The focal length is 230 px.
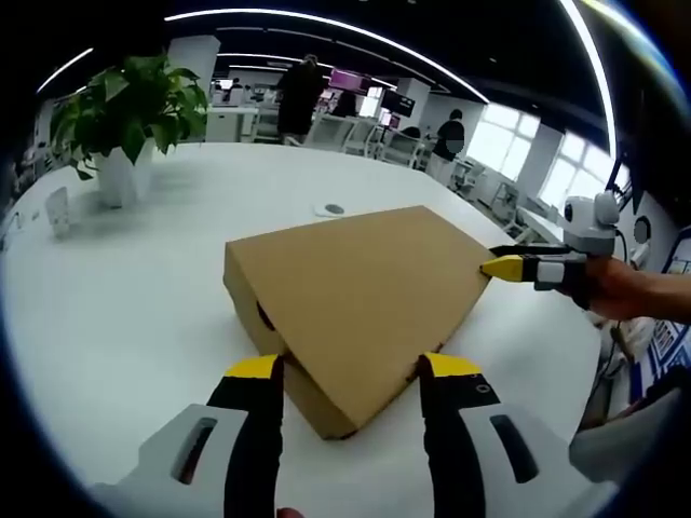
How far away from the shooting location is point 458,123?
110.14 inches

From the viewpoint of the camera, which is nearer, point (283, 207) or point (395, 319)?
point (395, 319)

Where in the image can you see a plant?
[129, 103]

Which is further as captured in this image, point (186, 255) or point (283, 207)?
point (283, 207)

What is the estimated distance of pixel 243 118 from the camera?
2432 mm

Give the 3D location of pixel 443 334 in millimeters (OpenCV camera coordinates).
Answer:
(59, 51, 138)

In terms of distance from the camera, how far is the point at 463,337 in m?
0.268

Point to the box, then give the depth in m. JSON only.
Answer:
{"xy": [355, 296], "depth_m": 0.143}

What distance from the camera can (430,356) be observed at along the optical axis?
0.107 meters

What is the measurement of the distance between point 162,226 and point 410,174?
96.9cm

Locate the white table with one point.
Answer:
(118, 291)

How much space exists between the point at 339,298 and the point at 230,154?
0.724 metres

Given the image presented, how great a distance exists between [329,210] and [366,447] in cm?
40.2

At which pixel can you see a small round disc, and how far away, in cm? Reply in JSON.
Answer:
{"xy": [330, 208], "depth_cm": 45.8}

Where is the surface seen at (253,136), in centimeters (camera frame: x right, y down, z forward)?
(-128.8, -154.8, 242.7)

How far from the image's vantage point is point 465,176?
4126mm

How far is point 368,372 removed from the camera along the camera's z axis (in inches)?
4.11

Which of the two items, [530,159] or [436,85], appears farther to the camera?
[436,85]

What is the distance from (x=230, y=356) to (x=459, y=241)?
28.3cm

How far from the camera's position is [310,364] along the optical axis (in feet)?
0.331

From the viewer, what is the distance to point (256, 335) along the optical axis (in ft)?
0.473
